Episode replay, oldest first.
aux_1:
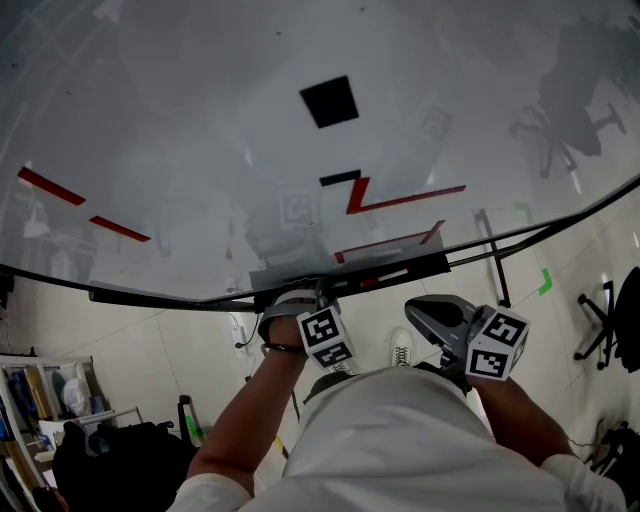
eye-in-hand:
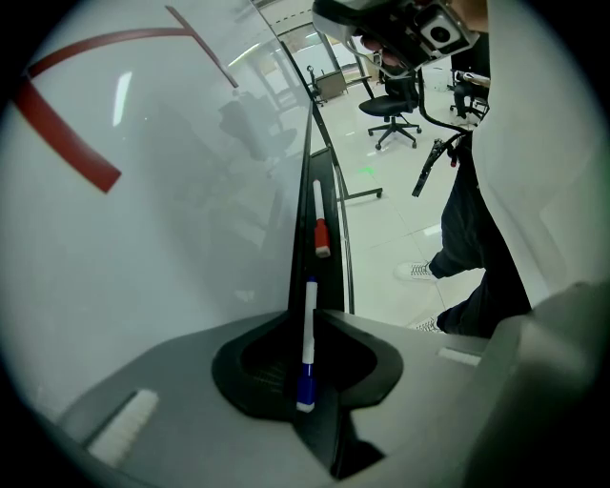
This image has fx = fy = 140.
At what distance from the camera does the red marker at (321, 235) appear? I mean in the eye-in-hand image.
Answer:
approx. 147 millimeters
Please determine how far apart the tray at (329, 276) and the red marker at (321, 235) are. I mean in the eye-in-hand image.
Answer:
approx. 42 millimeters
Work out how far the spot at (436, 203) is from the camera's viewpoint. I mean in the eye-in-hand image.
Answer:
approx. 906 millimeters
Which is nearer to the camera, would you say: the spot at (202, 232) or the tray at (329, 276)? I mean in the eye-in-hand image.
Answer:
the spot at (202, 232)
